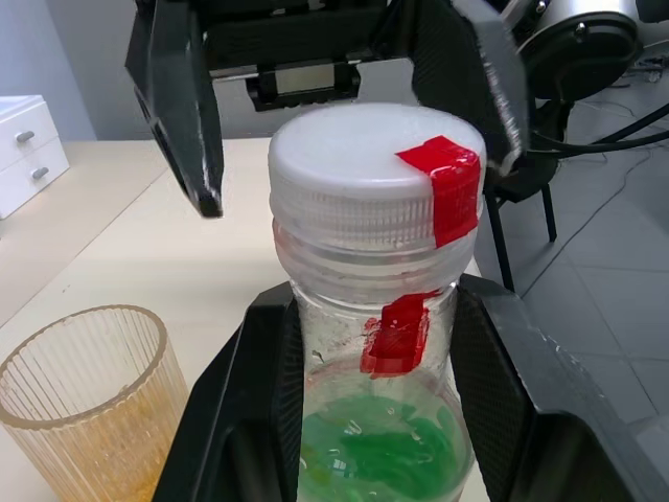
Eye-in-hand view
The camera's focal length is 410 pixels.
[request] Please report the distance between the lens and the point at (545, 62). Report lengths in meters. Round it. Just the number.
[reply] 0.22
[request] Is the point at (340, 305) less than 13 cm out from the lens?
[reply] yes
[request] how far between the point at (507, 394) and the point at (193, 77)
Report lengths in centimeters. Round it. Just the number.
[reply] 8
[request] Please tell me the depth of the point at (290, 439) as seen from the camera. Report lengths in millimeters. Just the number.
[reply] 66
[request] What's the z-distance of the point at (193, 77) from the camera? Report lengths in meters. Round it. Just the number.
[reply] 0.09
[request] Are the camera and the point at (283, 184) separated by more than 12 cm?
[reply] no
